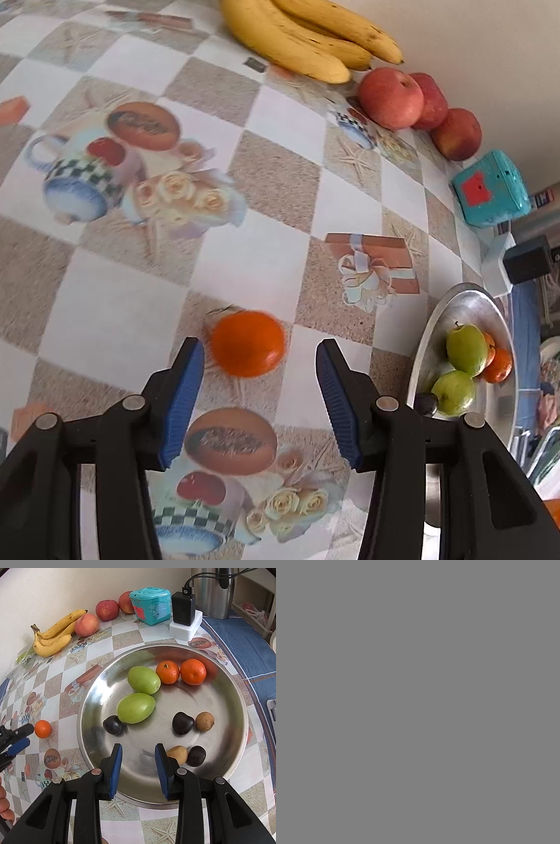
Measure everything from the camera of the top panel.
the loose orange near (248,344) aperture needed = 1.5 inches.
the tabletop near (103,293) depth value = 5.5 inches.
